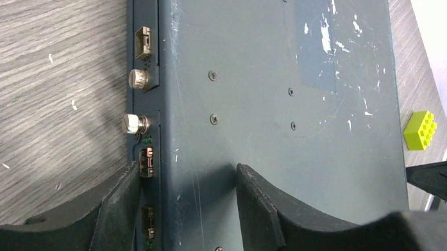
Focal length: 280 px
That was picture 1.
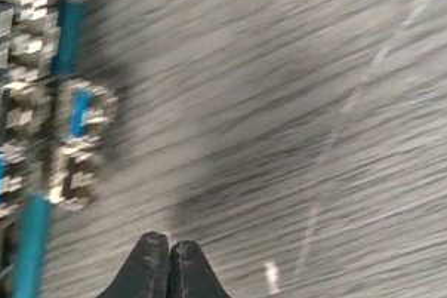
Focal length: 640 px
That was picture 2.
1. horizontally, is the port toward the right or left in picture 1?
left
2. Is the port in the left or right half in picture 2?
left
